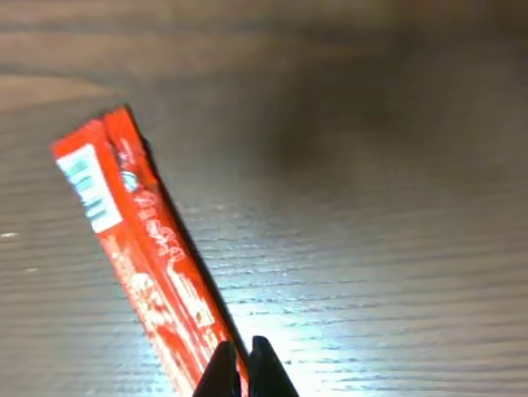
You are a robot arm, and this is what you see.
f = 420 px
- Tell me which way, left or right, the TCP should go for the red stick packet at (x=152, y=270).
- left
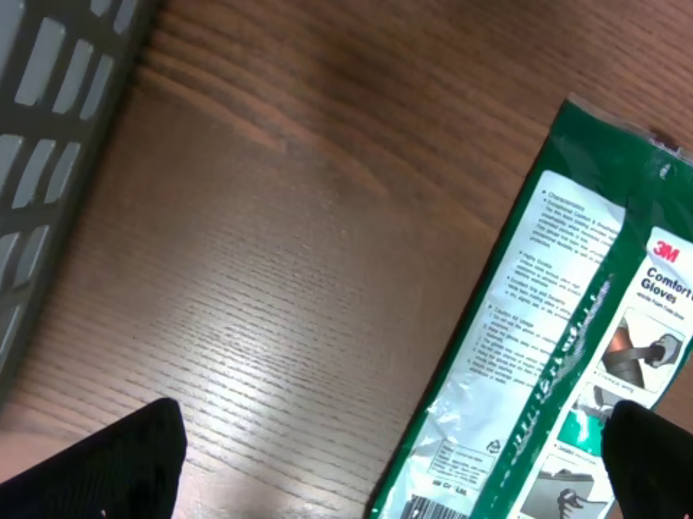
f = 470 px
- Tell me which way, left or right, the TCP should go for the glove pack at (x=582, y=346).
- right
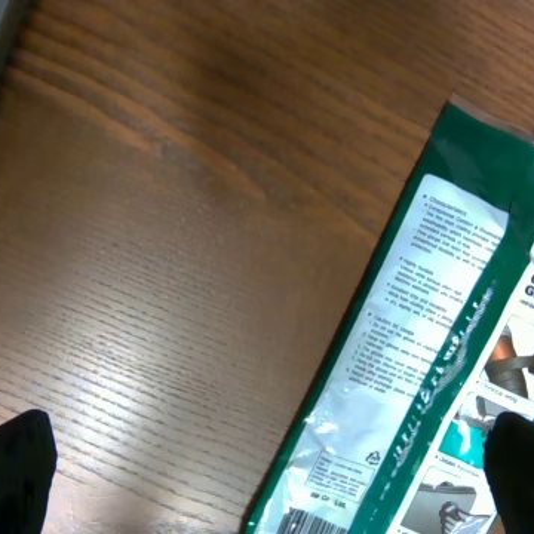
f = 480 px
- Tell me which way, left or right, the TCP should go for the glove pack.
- right
